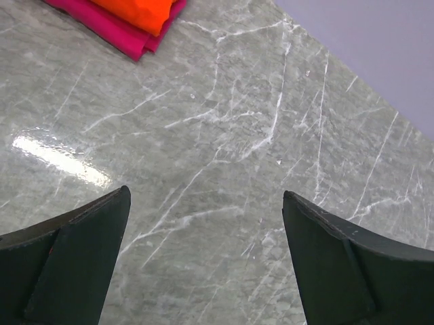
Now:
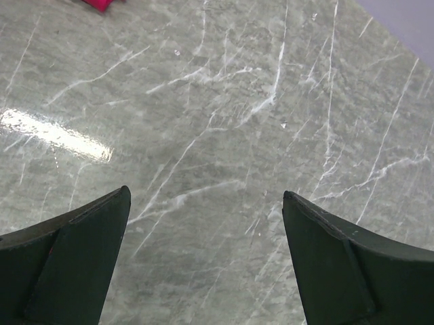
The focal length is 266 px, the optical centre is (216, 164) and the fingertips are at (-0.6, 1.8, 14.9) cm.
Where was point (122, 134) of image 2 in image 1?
[142, 160]
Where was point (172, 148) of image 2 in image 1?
[183, 175]
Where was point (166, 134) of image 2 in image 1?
[178, 162]
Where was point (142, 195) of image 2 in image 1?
[154, 213]
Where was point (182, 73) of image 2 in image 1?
[195, 113]
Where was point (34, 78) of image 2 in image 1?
[77, 110]
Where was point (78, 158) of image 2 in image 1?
[104, 177]
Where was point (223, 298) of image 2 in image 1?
[218, 314]
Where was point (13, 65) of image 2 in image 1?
[62, 99]
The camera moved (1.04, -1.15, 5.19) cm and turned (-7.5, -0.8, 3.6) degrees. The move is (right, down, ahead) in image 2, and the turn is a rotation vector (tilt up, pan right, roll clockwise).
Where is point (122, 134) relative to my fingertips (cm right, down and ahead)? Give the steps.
In image 1: (142, 160)
Lens distortion: small
Corrected for the turn = (142, 160) rotated by (7.5, 0.8, -3.6) degrees = (144, 130)
Disparity in x = 144 − 122 = 22 px
Pixels from centre = 144 − 216 = -72 px
Depth = (focal length × move right − pixels from centre × move ahead) / disparity = (266 × 1.04 − (-72) × 5.19) / 22 = (276.64 − (-373.68)) / 22 = 650.32 / 22 = 29.6 cm
Right of the camera = (x − centre x) × depth / focal length = (122 − 216) × 29.6 / 266 = -10.5 cm
Down from the camera = (y − centre y) × depth / focal length = (134 − 164) × 29.6 / 266 = -3.3 cm
From the fingertips = (right, down, depth) − fingertips = (-10.5, -3.3, 29.6) − (-0.6, 1.8, 14.9) = (-9.9, -5.1, 14.7) cm
Would closing now pinch that exact spot? no
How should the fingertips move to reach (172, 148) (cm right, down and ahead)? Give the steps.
In image 1: (183, 175)
Lens distortion: small
Corrected for the turn = (183, 175) rotated by (7.5, 0.8, -3.6) degrees = (186, 142)
Disparity in x = 186 − 172 = 14 px
Pixels from centre = 186 − 216 = -30 px
Depth = (focal length × move right − pixels from centre × move ahead) / disparity = (266 × 1.04 − (-30) × 5.19) / 14 = (276.64 − (-155.7)) / 14 = 432.34 / 14 = 30.9 cm
Right of the camera = (x − centre x) × depth / focal length = (172 − 216) × 30.9 / 266 = -5.1 cm
Down from the camera = (y − centre y) × depth / focal length = (148 − 164) × 30.9 / 266 = -1.9 cm
From the fingertips = (right, down, depth) − fingertips = (-5.1, -1.9, 30.9) − (-0.6, 1.8, 14.9) = (-4.5, -3.7, 16.0) cm
Would closing now pinch that exact spot? no
